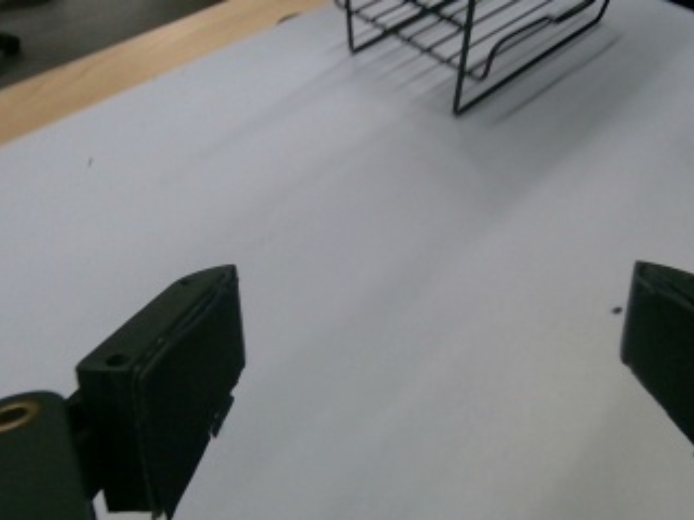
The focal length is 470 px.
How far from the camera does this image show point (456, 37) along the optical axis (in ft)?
1.242

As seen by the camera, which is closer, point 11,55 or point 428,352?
point 428,352

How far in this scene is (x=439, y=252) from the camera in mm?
254

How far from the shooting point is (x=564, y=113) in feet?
1.048

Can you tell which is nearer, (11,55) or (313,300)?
(313,300)

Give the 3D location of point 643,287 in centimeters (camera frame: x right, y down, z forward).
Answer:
(5.4, 0.5, 8.2)

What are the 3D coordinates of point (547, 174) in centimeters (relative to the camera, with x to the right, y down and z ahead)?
(12.6, -5.4, 28.6)

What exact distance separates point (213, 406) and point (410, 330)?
154 mm

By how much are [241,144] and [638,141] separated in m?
0.264

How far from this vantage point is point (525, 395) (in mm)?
206

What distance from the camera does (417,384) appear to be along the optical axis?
21.2 centimetres

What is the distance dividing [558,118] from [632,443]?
0.219 meters

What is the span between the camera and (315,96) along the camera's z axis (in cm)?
33.8

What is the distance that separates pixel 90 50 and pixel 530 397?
5.549 feet

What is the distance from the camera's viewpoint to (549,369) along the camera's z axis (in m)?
0.213

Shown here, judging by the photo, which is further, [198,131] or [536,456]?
[198,131]

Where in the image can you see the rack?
[467, 42]

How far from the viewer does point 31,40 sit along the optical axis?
1520mm
